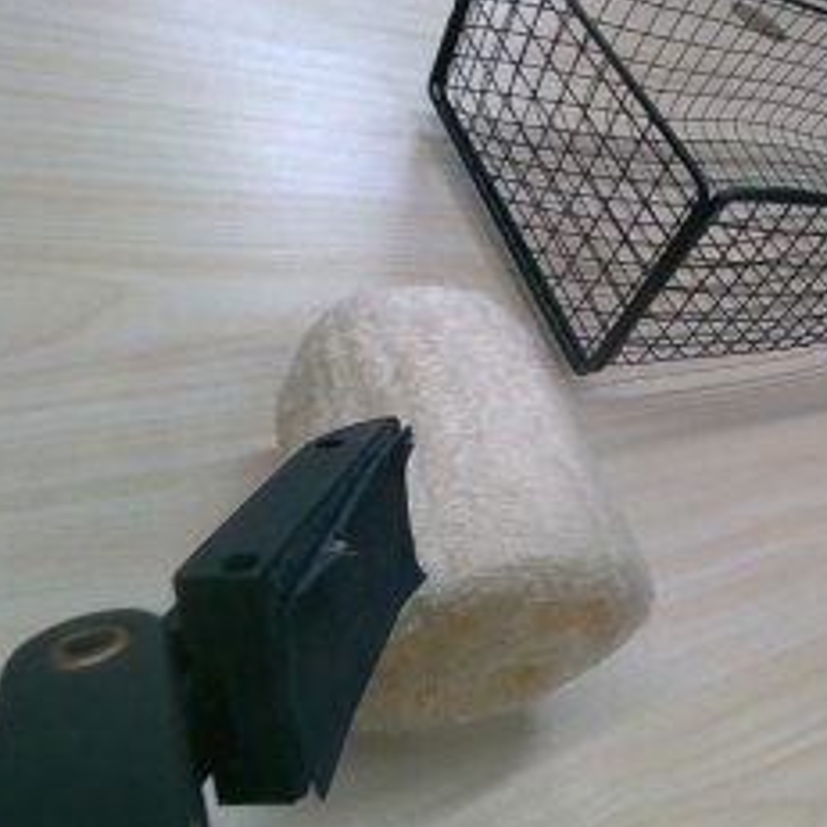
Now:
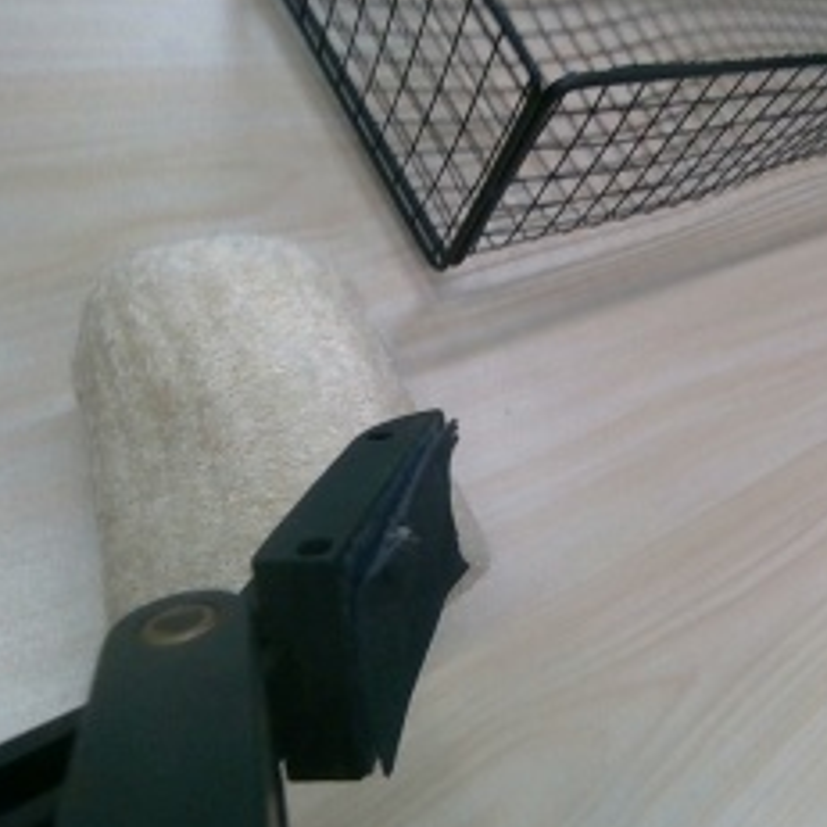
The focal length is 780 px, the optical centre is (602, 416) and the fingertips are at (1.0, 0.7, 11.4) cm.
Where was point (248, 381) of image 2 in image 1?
[457, 395]
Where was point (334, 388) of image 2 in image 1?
[527, 413]
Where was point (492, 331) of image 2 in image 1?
[625, 436]
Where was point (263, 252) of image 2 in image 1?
[468, 300]
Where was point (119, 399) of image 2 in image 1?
[334, 407]
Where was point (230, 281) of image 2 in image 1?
[443, 316]
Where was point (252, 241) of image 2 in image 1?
[458, 293]
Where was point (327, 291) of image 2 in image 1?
[517, 340]
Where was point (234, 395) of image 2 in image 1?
[444, 406]
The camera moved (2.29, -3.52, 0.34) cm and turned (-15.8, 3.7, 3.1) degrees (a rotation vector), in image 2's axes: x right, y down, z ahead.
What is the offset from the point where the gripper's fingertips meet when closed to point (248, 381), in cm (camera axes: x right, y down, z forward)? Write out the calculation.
In image 1: (457, 395)
Lens distortion: small
With the camera's turn undone = (457, 395) rotated by (15.8, -3.7, -3.1) degrees = (389, 180)
Shift in y = 180 - 381 = -201 px
Pixels from centre = 180 - 416 = -236 px
Depth = (focal length · move down - pixels from centre · move ahead) / shift = (780 · (-3.52) - (-236) · 0.34) / (-201) = (-2745.6 - (-80.24)) / (-201) = -2665.36 / (-201) = 13.3 cm
Right of the camera = (x - centre x) · depth / focal length = (248 - 602) · 13.3 / 780 = -6.0 cm
Down from the camera = (y - centre y) · depth / focal length = (381 - 416) · 13.3 / 780 = -0.6 cm
Offset = (right, down, depth) - fingertips = (-6.0, -0.6, 13.3) - (1.0, 0.7, 11.4) = (-7.0, -1.3, 1.9) cm
Between the fingers? no
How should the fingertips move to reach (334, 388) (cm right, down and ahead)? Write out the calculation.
In image 1: (527, 413)
Lens distortion: small
With the camera's turn undone = (527, 413) rotated by (15.8, -3.7, -3.1) degrees = (465, 197)
Shift in y = 197 - 388 = -191 px
Pixels from centre = 197 - 416 = -219 px
Depth = (focal length · move down - pixels from centre · move ahead) / shift = (780 · (-3.52) - (-219) · 0.34) / (-191) = (-2745.6 - (-74.46)) / (-191) = -2671.14 / (-191) = 14.0 cm
Right of the camera = (x - centre x) · depth / focal length = (334 - 602) · 14.0 / 780 = -4.8 cm
Down from the camera = (y - centre y) · depth / focal length = (388 - 416) · 14.0 / 780 = -0.5 cm
Offset = (right, down, depth) - fingertips = (-4.8, -0.5, 14.0) - (1.0, 0.7, 11.4) = (-5.8, -1.2, 2.6) cm
Between the fingers? no
